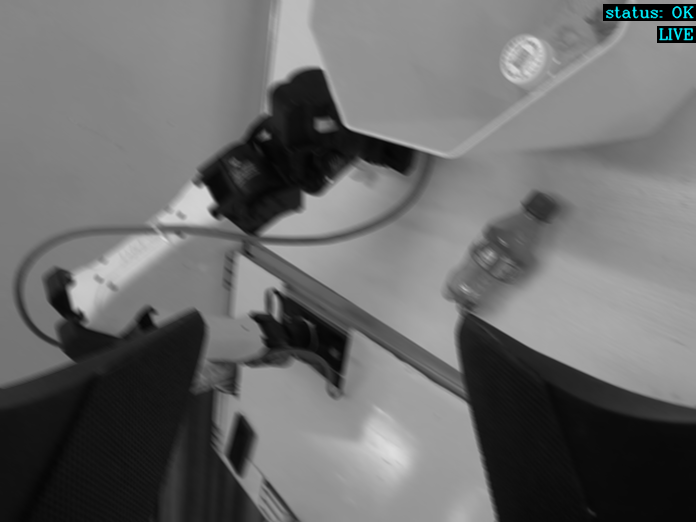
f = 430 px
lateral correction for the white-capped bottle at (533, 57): right
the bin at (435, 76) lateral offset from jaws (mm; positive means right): 78
